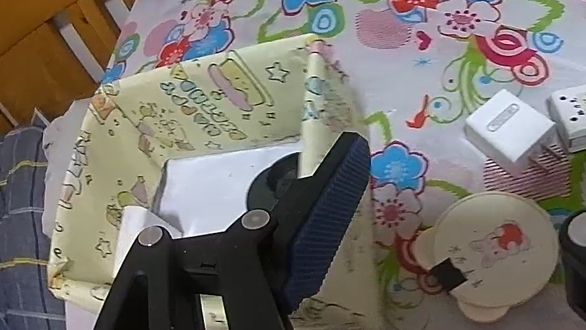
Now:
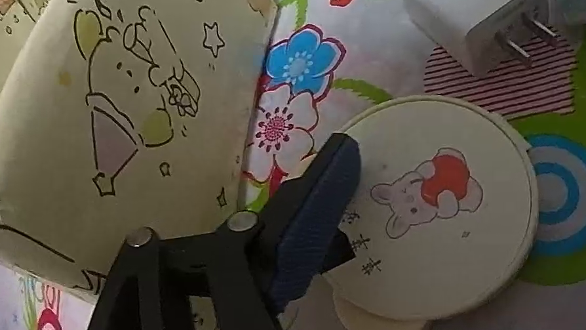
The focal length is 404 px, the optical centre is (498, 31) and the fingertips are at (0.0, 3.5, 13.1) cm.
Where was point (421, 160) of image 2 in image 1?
[495, 227]
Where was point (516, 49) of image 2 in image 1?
[537, 162]
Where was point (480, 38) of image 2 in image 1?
[521, 160]
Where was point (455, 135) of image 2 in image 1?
[512, 213]
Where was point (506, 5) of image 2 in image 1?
[534, 142]
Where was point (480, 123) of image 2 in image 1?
[525, 206]
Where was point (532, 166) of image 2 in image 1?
[553, 226]
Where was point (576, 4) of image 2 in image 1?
[576, 143]
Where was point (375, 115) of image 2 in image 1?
[464, 203]
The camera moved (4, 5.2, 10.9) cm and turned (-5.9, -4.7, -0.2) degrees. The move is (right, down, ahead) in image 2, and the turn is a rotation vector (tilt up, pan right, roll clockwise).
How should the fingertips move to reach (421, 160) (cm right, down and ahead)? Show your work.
Match in image 1: (495, 227)
Lens distortion: significant, but it mostly cancels in the depth
Corrected for the turn = (495, 227) rotated by (5.9, 4.7, 0.2) degrees = (527, 178)
Parallax in x = 527 - 421 = 106 px
Pixels from centre = 527 - 498 = 29 px
Depth = (focal length · move right - pixels from centre · move ahead) / parallax = (404 · 4 - 29 · 10.9) / 106 = (1616 - 316.1) / 106 = 1299.9 / 106 = 12.3 cm
Right of the camera ≈ -2.5 cm
Down from the camera ≈ 4.1 cm
From the fingertips = (right, down, depth) - fingertips = (-2.5, 4.1, 12.3) - (0.0, 3.5, 13.1) = (-2.5, 0.6, -0.8) cm
If I closed now, would that point be between the fingertips? maybe
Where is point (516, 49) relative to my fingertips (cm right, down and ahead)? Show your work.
Match in image 1: (537, 162)
Lens distortion: too large to triangulate
Estimated depth ≈ 14.6 cm
Right of the camera = (x - centre x) · depth / focal length = (516 - 498) · 14.6 / 404 = 0.7 cm
Down from the camera = (y - centre y) · depth / focal length = (49 - 31) · 14.6 / 404 = 0.7 cm
From the fingertips = (right, down, depth) - fingertips = (0.7, 0.7, 14.6) - (0.0, 3.5, 13.1) = (0.7, -2.8, 1.5) cm
If I closed now, would that point be between the fingertips? no
